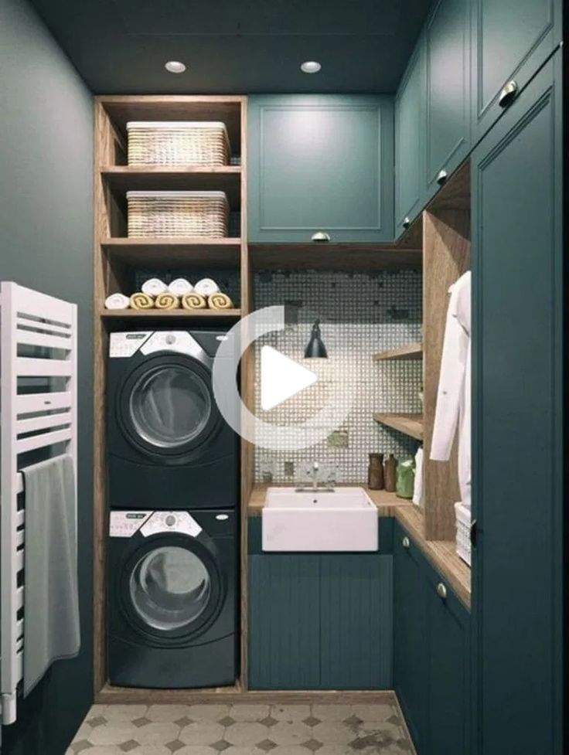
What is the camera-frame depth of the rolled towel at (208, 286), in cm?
278.1
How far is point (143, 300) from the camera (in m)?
2.750
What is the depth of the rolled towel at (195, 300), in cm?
275.4
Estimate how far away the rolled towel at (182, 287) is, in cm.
276.0
